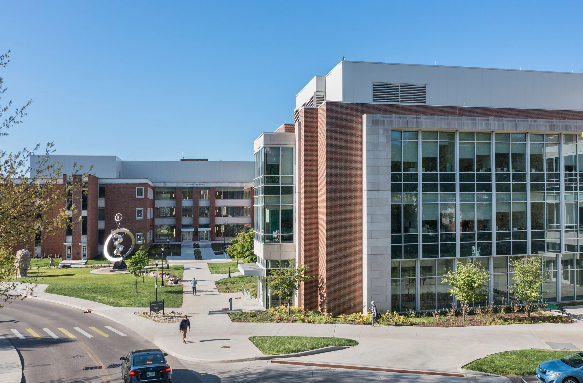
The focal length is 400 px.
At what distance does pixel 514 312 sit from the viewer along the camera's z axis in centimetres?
2388

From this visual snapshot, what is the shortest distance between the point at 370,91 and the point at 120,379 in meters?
21.0

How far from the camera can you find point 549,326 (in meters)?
21.5

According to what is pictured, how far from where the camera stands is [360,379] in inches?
569

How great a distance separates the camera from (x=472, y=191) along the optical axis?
24.8 meters

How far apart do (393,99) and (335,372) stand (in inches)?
706

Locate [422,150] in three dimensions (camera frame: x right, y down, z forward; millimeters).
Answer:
(7920, -2505, 24375)

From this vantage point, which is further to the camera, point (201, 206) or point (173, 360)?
point (201, 206)

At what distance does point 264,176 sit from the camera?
2656 centimetres

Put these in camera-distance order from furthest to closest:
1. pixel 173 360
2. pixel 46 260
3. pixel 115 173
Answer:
pixel 115 173
pixel 46 260
pixel 173 360

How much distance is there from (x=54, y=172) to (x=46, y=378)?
8927 mm

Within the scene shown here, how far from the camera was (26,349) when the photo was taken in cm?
1961

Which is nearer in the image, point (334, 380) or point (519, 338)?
point (334, 380)

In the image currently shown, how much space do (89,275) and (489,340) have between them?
127 ft

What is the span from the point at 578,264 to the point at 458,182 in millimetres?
10560

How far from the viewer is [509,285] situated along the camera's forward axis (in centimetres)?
2456

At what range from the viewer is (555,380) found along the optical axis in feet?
43.9

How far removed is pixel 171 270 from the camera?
4581cm

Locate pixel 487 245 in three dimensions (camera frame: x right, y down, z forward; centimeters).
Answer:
(1214, 333, 2491)

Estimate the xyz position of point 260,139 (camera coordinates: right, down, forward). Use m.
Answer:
(-2.09, -3.53, 27.31)

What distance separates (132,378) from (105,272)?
34.7m

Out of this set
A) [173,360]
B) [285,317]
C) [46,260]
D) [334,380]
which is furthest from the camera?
[46,260]

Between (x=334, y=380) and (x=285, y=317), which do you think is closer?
(x=334, y=380)
